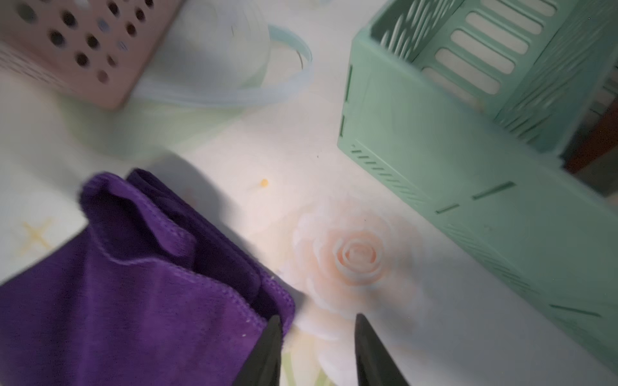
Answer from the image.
Question: What's the distance from my viewpoint to pixel (286, 205)? Report lengths in cm. Roughly is fine.
Answer: Roughly 17 centimeters

Question: Can you tell how far pixel (213, 240) is from the camera? Report lengths in cm. Roughly is fine.
Answer: Roughly 16 centimeters

Question: What's the 3D distance pixel (213, 240) to pixel (132, 62)? Report lengths in cm. Roughly is fine.
Answer: Roughly 16 centimeters

Question: Which would the camera see as farther away: pixel (286, 23) or pixel (132, 62)?
Answer: Pixel (286, 23)

Question: Depth to pixel (104, 316), please. Report lengths in cm. Roughly is fine.
Answer: Roughly 14 centimeters

